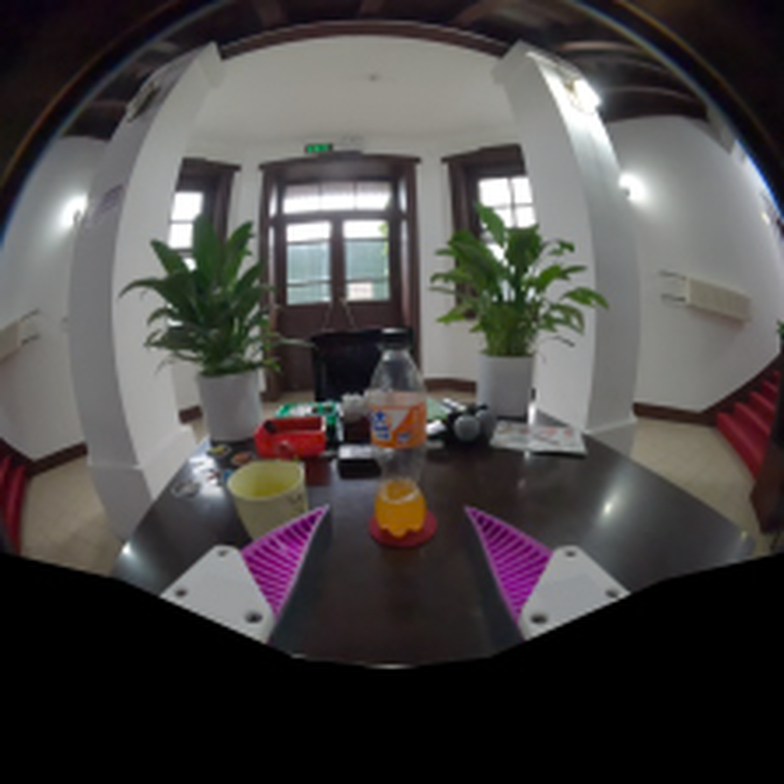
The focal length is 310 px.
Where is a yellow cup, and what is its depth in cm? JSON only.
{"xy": [271, 498], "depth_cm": 28.3}
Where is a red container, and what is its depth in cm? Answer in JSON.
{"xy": [306, 435], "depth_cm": 56.4}
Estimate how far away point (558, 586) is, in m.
0.067
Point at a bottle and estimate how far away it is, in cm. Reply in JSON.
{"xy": [397, 397], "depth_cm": 30.0}
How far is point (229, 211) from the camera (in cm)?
281.7
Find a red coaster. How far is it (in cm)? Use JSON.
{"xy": [411, 540], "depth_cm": 34.0}
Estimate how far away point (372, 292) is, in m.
3.656
